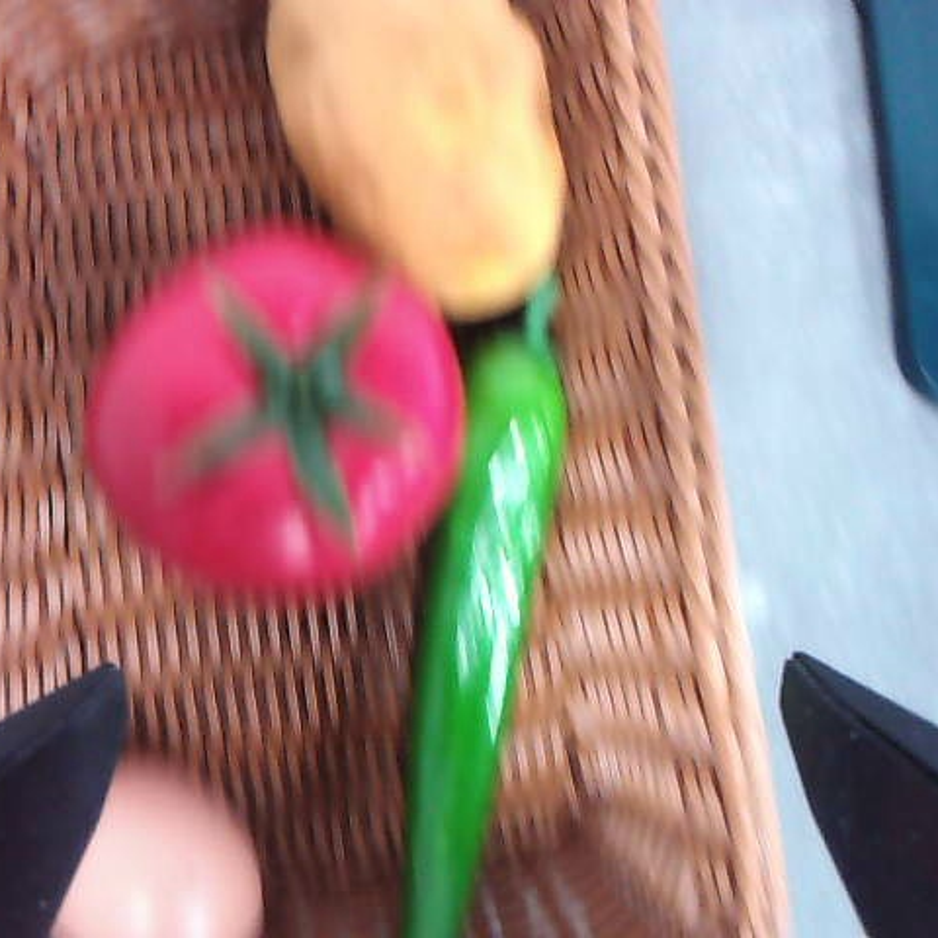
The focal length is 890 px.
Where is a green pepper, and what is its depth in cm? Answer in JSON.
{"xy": [483, 587], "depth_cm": 22.5}
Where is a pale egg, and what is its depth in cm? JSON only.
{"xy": [161, 860], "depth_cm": 20.6}
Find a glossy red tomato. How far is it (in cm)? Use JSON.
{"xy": [278, 405], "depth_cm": 18.1}
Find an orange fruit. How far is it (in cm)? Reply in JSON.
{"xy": [415, 139], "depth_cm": 19.8}
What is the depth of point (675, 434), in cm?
20.5
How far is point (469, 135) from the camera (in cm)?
20.1
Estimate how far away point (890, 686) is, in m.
0.27
